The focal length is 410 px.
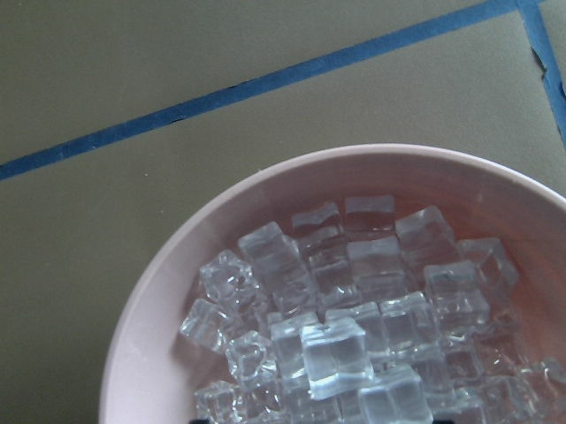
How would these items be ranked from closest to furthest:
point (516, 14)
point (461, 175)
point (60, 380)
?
1. point (461, 175)
2. point (516, 14)
3. point (60, 380)

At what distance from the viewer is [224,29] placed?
24.8cm

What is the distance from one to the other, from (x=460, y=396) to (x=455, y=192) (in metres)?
0.093

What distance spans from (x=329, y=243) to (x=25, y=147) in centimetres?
20.9

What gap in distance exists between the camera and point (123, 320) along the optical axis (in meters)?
0.149

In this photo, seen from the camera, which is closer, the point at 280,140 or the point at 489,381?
the point at 489,381

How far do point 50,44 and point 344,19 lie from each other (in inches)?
7.35

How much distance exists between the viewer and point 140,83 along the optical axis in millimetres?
254

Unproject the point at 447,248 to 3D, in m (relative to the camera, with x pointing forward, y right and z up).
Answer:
(0.181, 0.072, -0.017)

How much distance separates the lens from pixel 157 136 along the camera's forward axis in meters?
0.252

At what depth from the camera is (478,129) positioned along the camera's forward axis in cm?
23.0

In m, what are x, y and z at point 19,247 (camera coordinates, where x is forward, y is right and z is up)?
(0.262, -0.170, -0.024)

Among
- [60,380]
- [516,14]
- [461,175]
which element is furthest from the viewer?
[60,380]

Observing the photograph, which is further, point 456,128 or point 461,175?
point 456,128

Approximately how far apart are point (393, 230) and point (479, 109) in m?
0.099

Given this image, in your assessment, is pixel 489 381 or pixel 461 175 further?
pixel 489 381

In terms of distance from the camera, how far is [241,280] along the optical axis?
0.187m

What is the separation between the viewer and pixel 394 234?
18.8 centimetres

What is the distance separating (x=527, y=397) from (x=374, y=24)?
0.679ft

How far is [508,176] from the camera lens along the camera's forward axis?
0.135 meters

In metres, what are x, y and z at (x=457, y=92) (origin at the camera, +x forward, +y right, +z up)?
(0.232, 0.098, 0.067)

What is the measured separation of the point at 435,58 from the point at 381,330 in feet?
0.510

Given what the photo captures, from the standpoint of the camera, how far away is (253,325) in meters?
0.189
